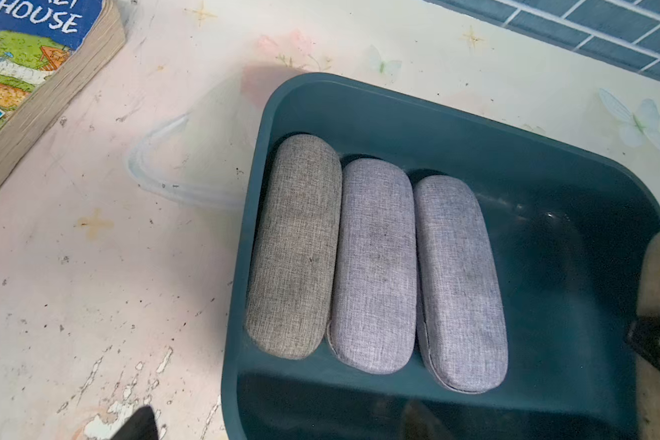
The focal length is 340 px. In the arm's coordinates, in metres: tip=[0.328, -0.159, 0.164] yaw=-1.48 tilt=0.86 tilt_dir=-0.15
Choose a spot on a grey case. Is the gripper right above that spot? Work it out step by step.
Grey case: at (293, 250)
Going straight down, the gripper lands at: (237, 379)
Error right in the picture ~ 0.042 m
Error up in the picture ~ 0.073 m
Picture right, in the arm's axes = (cos(yaw), sin(yaw)) = (cos(-1.48), sin(-1.48)) = (0.091, -0.996)
Picture up, in the arm's axes = (-sin(yaw), cos(yaw)) = (0.996, 0.091)
Move = error right * picture right + error up * picture up = 0.042 * (0.091, -0.996) + 0.073 * (0.996, 0.091) = (0.077, -0.035) m
New position = tip + move = (0.328, -0.159) + (0.077, -0.035) = (0.405, -0.194) m
Length of the move = sqrt(0.077**2 + (-0.035)**2) = 0.085 m
Lined up (within 0.02 m)? 0.085 >= 0.02, so no
